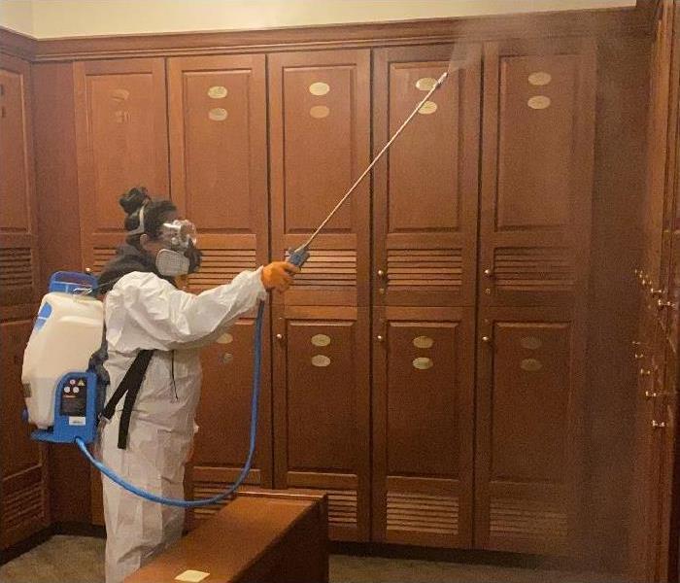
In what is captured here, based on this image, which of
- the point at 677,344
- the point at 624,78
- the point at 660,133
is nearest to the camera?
the point at 677,344

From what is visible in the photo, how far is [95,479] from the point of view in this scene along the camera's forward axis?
314 centimetres

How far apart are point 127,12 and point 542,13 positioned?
1.68 metres

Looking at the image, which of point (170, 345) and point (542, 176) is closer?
point (170, 345)

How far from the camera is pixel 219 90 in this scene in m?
2.89

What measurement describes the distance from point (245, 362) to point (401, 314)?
25.7 inches

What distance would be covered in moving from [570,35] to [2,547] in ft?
9.33

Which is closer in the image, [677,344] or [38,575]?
[677,344]

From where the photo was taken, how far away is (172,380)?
2.19 m

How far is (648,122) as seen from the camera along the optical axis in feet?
8.39

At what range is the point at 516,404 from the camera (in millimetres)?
2787

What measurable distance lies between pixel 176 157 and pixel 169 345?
3.53 ft

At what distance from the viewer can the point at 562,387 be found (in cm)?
275

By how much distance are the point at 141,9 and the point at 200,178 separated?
0.80m

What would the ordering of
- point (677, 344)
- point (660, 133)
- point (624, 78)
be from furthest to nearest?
point (624, 78)
point (660, 133)
point (677, 344)

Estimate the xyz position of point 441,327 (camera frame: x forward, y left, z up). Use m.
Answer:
(2.81, -0.38, -0.14)

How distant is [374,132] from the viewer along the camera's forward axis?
2.79 m

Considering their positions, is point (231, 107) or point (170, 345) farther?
point (231, 107)

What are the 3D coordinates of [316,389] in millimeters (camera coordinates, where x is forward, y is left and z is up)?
(2930, 93, -380)

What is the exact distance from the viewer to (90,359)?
85.9 inches

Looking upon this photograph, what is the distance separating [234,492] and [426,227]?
1168mm

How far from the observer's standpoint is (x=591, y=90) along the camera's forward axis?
2623 millimetres

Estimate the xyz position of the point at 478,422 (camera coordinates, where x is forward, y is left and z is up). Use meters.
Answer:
(2.82, -0.52, -0.49)
